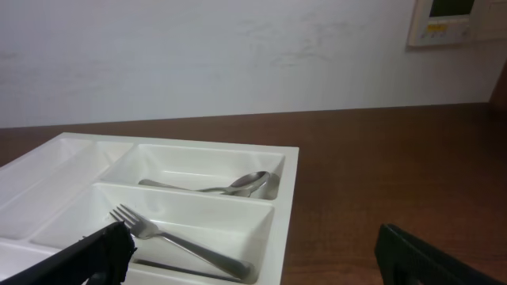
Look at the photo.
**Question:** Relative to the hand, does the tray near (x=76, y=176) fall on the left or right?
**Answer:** Left

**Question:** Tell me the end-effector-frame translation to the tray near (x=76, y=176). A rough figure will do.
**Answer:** Left by 27 cm; down by 14 cm; forward by 26 cm

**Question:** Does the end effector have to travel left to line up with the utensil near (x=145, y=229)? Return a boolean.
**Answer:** True

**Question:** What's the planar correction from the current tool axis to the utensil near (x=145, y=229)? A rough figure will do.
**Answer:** Left by 13 cm; down by 16 cm

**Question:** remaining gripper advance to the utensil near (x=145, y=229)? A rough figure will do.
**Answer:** Approx. 17 cm

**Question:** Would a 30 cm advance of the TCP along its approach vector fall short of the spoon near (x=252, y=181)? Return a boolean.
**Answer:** False

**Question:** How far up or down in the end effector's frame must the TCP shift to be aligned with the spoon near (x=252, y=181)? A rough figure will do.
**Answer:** Down by 13 cm

